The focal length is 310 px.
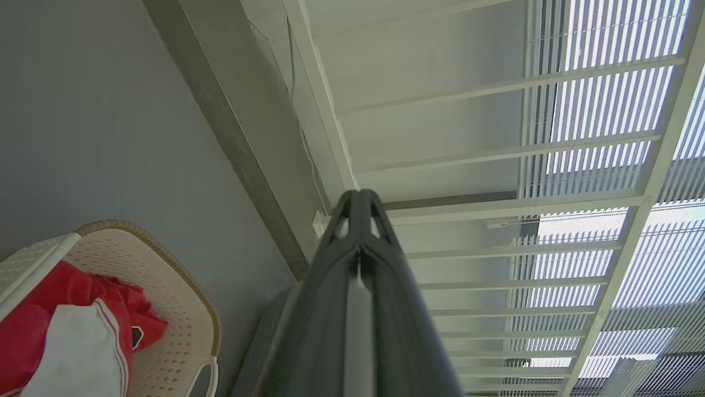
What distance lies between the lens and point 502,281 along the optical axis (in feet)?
3.737

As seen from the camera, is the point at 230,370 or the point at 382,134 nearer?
the point at 230,370

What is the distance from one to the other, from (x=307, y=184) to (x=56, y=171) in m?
0.673

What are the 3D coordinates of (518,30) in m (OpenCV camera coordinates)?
(0.451, -0.457, 0.792)

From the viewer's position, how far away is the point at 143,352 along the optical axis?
451mm

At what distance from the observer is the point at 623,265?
96.3 cm

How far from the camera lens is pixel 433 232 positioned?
1.201m

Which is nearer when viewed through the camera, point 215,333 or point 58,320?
point 58,320

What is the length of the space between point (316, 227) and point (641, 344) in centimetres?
167.7

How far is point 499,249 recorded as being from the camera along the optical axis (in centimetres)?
104.3

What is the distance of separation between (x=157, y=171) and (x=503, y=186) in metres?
1.037

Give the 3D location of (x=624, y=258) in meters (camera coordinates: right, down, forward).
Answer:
(0.862, 0.190, 0.948)

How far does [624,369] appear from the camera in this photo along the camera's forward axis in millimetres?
1513

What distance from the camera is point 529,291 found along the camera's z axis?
1176 mm

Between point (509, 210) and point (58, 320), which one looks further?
point (509, 210)

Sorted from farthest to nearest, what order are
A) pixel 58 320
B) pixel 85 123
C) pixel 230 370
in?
pixel 230 370 → pixel 85 123 → pixel 58 320

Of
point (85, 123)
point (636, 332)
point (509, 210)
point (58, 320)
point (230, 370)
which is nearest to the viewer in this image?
point (58, 320)

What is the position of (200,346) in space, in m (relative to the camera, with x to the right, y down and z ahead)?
(-0.229, 0.224, 0.456)

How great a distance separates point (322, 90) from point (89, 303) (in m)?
0.590

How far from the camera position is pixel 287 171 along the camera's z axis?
871 mm

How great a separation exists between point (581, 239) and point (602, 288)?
223mm

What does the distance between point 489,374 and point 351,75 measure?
1560 millimetres

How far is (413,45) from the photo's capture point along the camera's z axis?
0.852 meters
